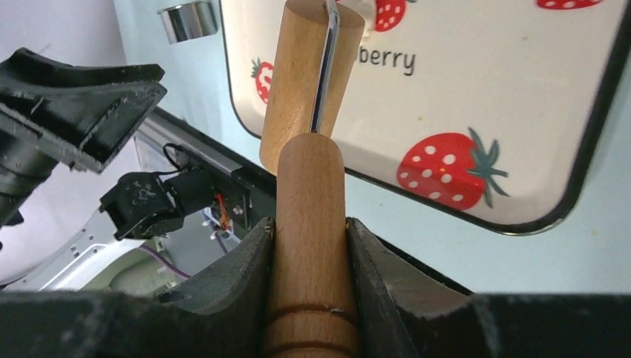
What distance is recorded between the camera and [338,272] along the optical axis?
4.39 inches

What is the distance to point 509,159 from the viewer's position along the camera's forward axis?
253 millimetres

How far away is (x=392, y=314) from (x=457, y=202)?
23.6 centimetres

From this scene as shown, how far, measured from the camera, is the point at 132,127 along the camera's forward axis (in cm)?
30.8

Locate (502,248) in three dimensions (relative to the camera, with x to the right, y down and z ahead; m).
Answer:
(0.142, 0.053, 0.281)

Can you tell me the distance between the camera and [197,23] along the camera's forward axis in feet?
1.355

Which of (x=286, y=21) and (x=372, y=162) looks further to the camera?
(x=372, y=162)

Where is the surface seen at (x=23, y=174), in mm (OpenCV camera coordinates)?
(-240, -4, 303)

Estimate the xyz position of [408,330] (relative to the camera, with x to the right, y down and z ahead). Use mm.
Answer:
(15, 25, 60)

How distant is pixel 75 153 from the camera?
0.288 m

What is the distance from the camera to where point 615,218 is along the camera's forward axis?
0.222 meters

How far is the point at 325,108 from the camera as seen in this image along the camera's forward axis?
190 millimetres

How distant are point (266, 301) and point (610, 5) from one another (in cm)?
22.2

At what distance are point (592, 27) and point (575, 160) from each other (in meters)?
0.075

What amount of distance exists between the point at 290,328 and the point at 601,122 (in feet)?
0.699

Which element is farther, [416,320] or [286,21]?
[286,21]

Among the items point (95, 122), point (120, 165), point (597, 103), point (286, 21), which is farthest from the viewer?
point (120, 165)

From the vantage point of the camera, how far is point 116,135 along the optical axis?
0.303 metres

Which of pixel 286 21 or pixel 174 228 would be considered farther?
pixel 174 228

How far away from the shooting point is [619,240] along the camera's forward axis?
0.225m

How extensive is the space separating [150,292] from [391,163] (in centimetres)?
75.7

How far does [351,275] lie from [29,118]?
278mm

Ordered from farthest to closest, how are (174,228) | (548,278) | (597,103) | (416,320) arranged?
(174,228), (548,278), (597,103), (416,320)
